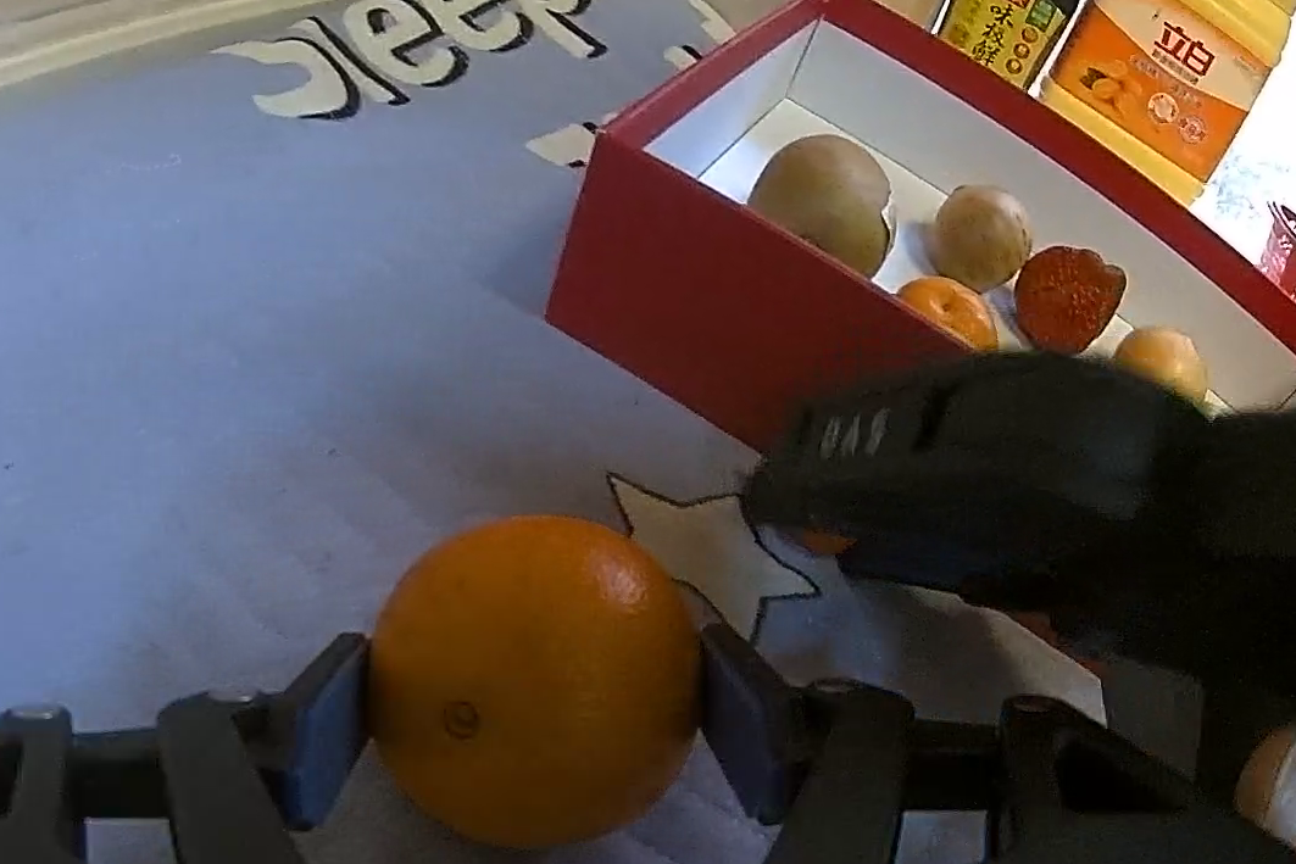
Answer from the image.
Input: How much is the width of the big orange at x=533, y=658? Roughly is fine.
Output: 49 mm
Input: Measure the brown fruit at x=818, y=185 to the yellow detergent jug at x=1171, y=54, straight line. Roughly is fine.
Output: 440 mm
